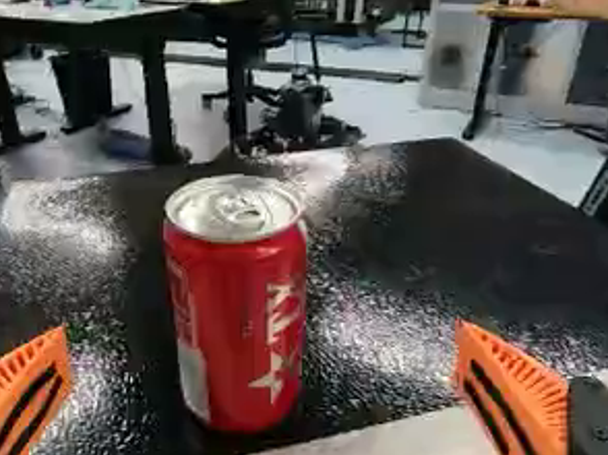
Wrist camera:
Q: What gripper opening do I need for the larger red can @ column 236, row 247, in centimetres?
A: Somewhere near 5.4 centimetres.
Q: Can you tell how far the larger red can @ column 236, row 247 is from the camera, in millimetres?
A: Somewhere near 178 millimetres.
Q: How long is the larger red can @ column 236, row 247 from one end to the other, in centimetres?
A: 11.2 centimetres, roughly.
